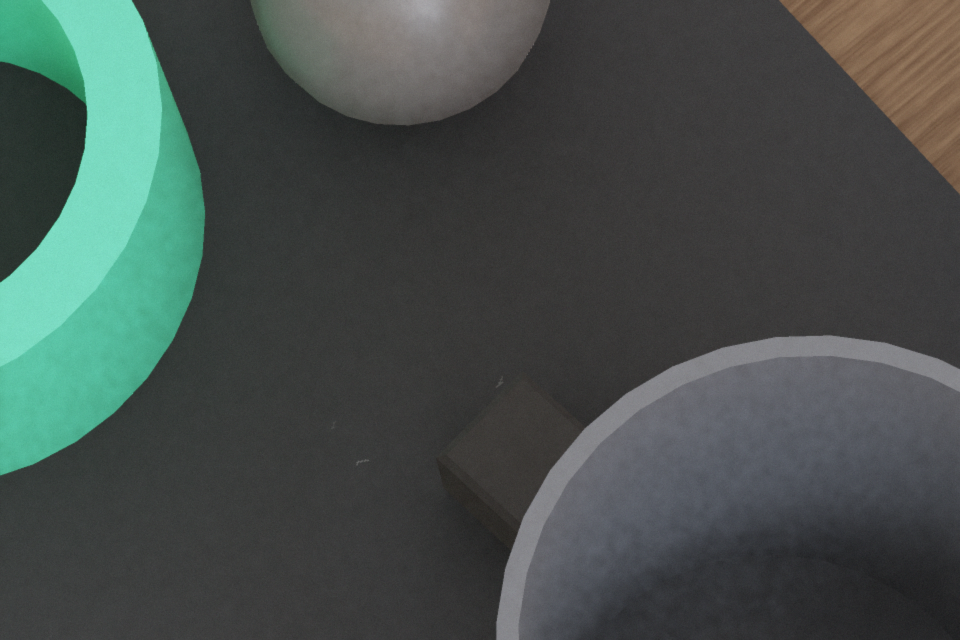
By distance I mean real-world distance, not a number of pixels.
Distance (the point at (514, 571), the point at (112, 453)): 14.8 centimetres
depth of the point at (514, 571): 34.2 centimetres
shallower of the point at (786, 361) and the point at (816, 518): the point at (786, 361)
